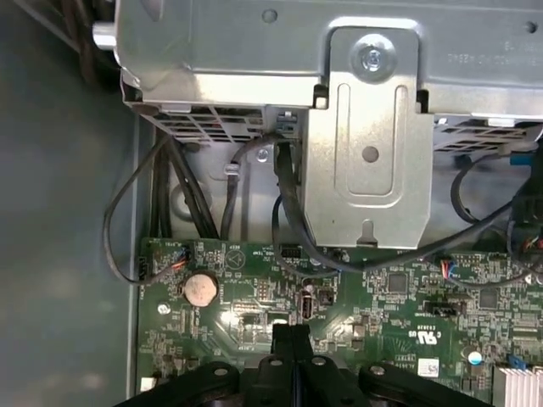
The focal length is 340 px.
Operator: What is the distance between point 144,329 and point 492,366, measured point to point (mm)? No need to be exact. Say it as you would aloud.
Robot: Two hundred twenty-one millimetres
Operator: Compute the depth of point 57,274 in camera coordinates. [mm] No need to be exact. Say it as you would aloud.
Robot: One hundred thirty-three millimetres
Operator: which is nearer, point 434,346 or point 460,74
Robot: Point 460,74
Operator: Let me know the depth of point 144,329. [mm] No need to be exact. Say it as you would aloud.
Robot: Two hundred eleven millimetres
